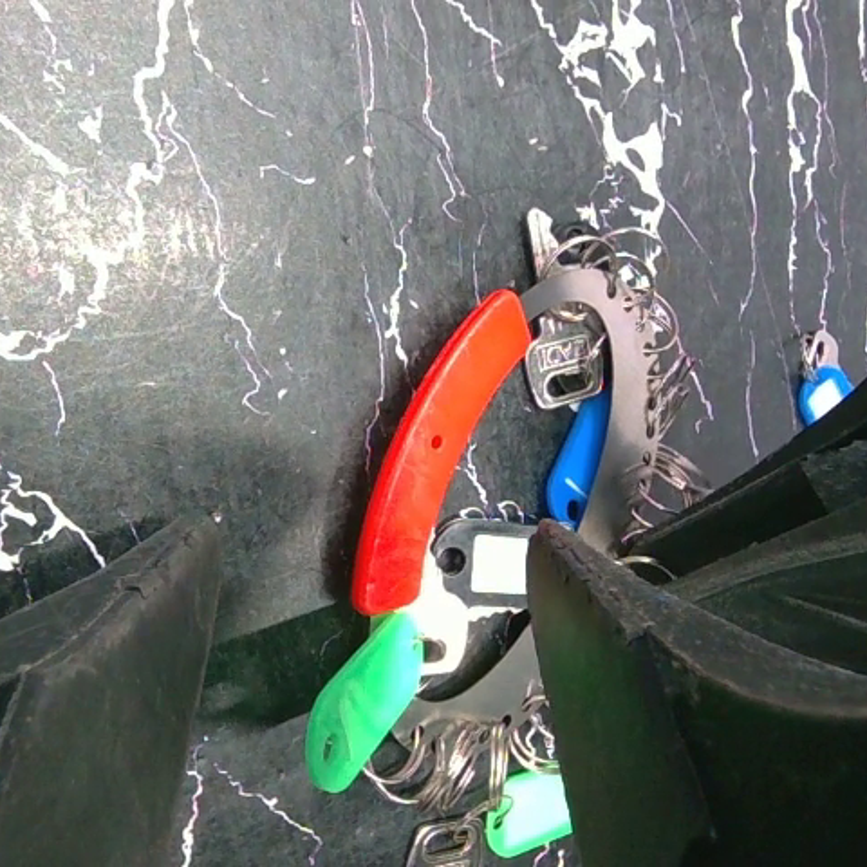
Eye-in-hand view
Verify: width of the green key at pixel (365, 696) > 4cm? No.
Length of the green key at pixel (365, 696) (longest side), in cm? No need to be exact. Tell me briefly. around 4cm
